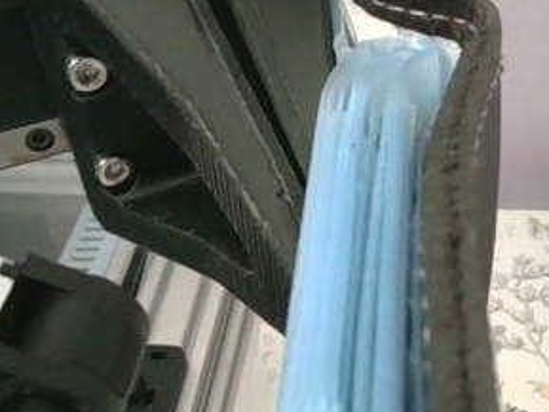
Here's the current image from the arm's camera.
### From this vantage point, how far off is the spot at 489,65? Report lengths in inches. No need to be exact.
3

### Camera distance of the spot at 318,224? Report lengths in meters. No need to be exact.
0.07

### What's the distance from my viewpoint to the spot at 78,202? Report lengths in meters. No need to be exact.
0.68

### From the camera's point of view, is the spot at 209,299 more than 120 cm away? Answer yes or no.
No.

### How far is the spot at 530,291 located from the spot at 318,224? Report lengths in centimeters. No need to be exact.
52

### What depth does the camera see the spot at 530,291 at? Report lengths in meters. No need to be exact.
0.55

